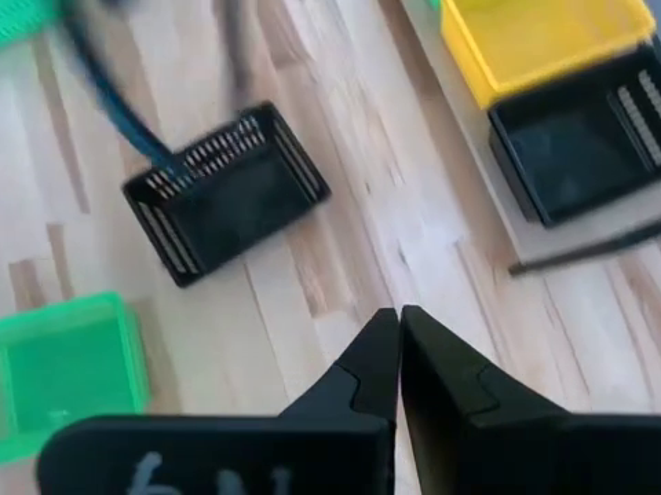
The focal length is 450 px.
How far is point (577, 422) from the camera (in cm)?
3.6
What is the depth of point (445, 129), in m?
0.46
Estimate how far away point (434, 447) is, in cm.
7.6
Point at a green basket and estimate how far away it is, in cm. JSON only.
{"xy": [42, 369], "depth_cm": 40.9}
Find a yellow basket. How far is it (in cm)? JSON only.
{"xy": [519, 41], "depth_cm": 44.2}
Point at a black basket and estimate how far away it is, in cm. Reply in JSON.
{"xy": [247, 186], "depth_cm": 44.8}
